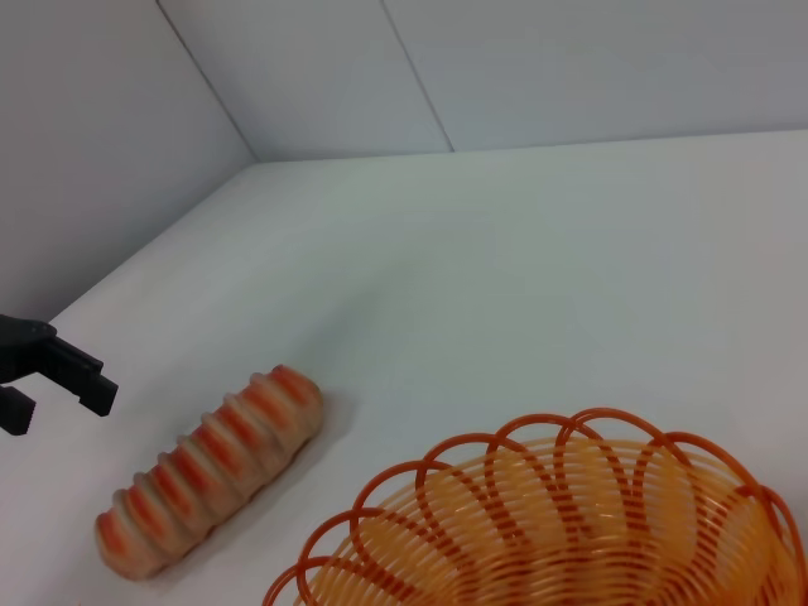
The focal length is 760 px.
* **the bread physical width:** 56 mm
